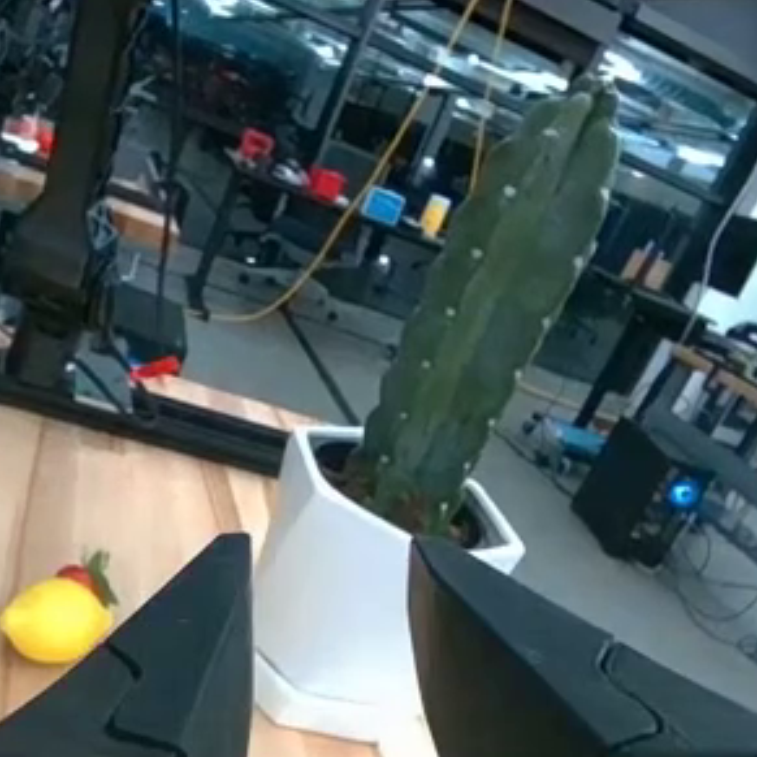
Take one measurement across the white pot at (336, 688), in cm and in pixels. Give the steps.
True span ≈ 17.4 cm
Edge pixels: (328, 427), (339, 734)
Apparent span = √((339 − 328)² + (734 − 427)²) = 307 px
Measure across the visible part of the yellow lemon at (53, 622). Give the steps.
True span ≈ 4.5 cm
Edge pixels: (22, 654), (87, 590)
Apparent span = √((87 − 22)² + (654 − 590)²) = 91 px
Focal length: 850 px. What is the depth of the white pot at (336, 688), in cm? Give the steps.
Distance from the camera = focal length × true span / apparent span = 850 × 17.4 / 307 = 48.2 cm
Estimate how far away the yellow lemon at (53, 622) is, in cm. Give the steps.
Distance from the camera = focal length × true span / apparent span = 850 × 4.5 / 91 = 42.0 cm
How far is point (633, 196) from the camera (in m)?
4.976
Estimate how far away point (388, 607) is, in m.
0.444
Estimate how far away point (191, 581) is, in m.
0.088
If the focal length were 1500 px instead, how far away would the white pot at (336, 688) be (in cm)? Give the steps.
Distance from the camera = focal length × true span / apparent span = 1500 × 17.4 / 307 = 85.0 cm
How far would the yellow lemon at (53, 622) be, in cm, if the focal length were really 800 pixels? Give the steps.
Distance from the camera = focal length × true span / apparent span = 800 × 4.5 / 91 = 39.6 cm
